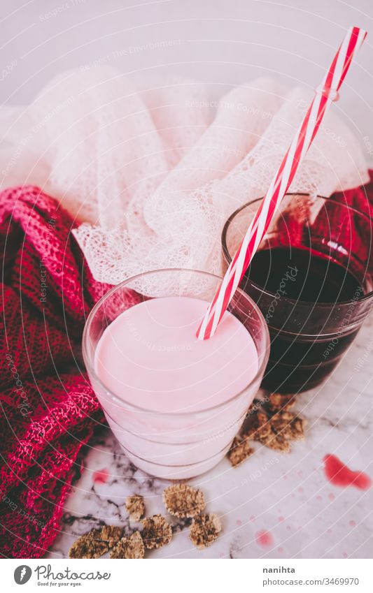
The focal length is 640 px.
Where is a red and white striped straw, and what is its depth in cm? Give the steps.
Position in the image: (283, 179)
Edge pixels: (201, 339), (358, 28)
Size in pixels = √((358 − 201)² + (339 − 28)²) = 348 px
True size ≈ 15.8 cm
Depth = focal length × true size / size in pixels = 640 × 15.8 / 348 = 29.1 cm
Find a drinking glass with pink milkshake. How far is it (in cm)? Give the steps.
Position in the image: (173, 369)
Edge pixels: (162, 271), (187, 476)
Size in pixels = √((187 − 162)² + (476 − 271)²) = 207 px
True size ≈ 10.2 cm
Depth = focal length × true size / size in pixels = 640 × 10.2 / 207 = 31.5 cm
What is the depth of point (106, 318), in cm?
33.2
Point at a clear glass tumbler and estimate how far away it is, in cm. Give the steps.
Position in the image: (173, 430)
Edge pixels: (166, 271), (179, 478)
Size in pixels = √((179 − 166)² + (478 − 271)²) = 207 px
True size ≈ 10.1 cm
Depth = focal length × true size / size in pixels = 640 × 10.1 / 207 = 31.2 cm
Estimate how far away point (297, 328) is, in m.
0.33
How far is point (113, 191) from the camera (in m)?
0.41
